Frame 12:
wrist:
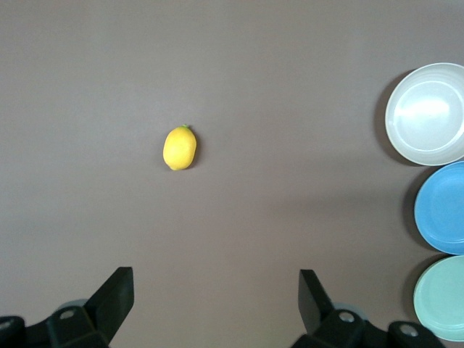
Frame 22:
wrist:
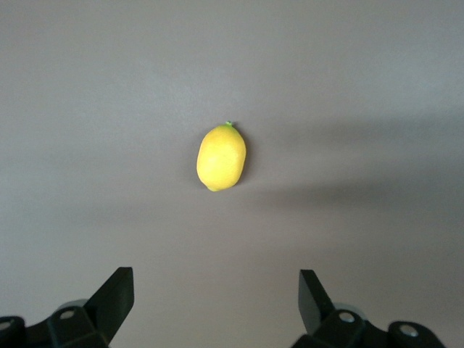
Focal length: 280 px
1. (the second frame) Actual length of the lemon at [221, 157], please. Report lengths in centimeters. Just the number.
9.4
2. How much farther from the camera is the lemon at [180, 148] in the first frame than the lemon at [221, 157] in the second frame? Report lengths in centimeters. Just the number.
19.2
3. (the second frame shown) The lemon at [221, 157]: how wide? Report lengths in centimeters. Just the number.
6.0
